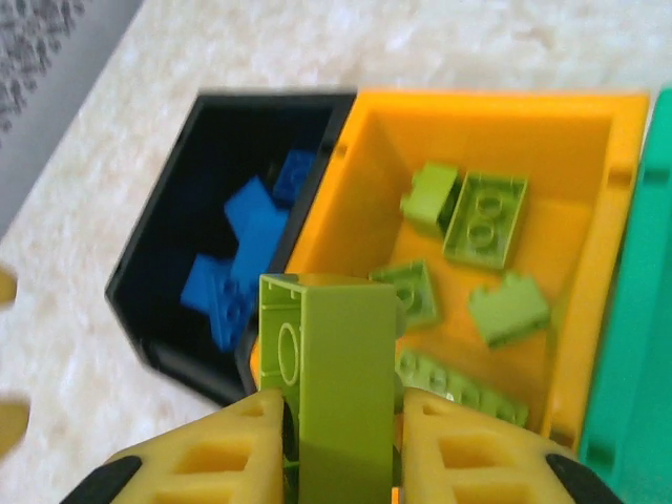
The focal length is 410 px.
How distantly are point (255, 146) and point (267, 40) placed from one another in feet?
0.51

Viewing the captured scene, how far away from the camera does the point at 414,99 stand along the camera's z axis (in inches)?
7.54

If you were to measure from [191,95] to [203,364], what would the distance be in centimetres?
29.3

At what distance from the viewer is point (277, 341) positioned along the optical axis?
4.08 inches

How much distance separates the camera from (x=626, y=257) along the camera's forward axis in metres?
0.13

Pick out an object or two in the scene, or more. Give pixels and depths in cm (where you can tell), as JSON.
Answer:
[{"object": "tall lime green lego", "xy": [341, 379], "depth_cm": 7.7}, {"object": "orange-yellow bin", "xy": [588, 210]}]

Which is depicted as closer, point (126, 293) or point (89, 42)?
point (126, 293)

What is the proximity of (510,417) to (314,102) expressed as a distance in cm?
17.8

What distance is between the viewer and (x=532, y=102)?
0.17m

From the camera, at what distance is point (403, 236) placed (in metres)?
0.25

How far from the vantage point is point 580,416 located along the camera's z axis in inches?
4.72

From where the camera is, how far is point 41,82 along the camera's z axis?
52.0cm

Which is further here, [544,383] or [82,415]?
[82,415]

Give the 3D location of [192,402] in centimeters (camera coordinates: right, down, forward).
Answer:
(-9.9, 10.1, 28.4)

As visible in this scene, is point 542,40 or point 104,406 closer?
point 542,40

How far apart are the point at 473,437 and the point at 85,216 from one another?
0.46 m

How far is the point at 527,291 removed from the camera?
0.596ft

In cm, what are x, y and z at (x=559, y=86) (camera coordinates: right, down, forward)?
(13.2, -10.0, 24.2)
